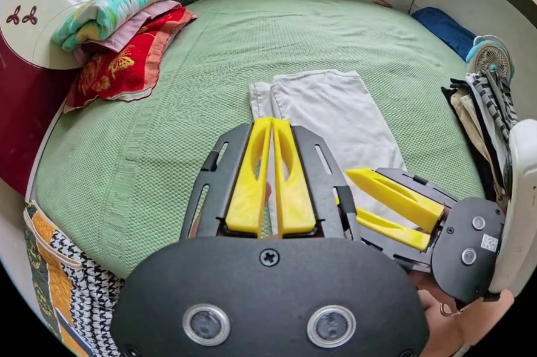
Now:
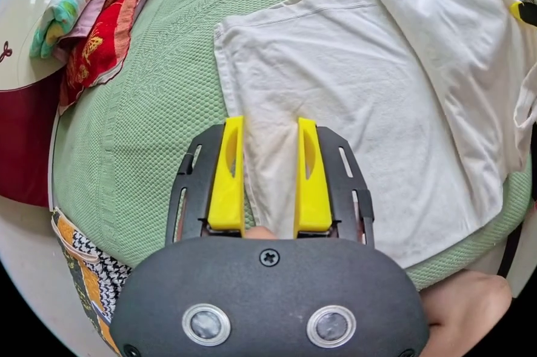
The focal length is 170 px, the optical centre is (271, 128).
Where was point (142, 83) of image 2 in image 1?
[179, 113]
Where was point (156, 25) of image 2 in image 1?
[188, 68]
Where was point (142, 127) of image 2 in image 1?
[180, 146]
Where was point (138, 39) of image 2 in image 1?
[169, 75]
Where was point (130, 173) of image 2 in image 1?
[158, 182]
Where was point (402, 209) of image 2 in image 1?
[371, 203]
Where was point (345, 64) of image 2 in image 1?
[331, 122]
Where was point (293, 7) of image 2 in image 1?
[300, 84]
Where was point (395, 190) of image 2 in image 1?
[364, 192]
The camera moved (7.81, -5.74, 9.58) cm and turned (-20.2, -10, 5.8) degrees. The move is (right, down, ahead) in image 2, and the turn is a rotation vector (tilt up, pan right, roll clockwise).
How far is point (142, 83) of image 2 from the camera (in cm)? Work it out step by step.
Match in image 1: (179, 113)
Lens distortion: too large to triangulate
Estimated depth ≈ 24.5 cm
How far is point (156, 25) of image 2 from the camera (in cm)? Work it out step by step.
Match in image 1: (188, 68)
Lens distortion: too large to triangulate
Estimated depth ≈ 29.5 cm
